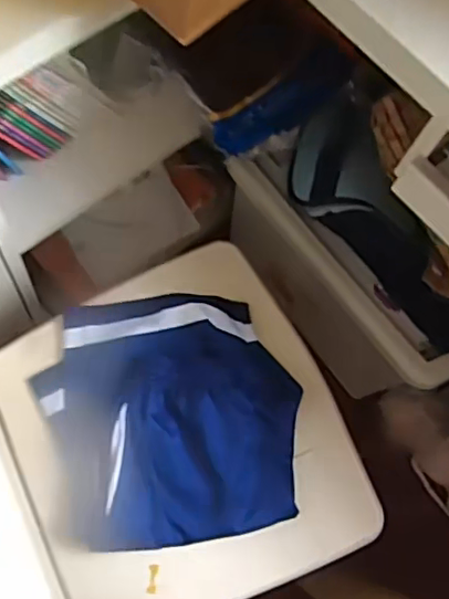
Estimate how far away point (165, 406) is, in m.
0.758
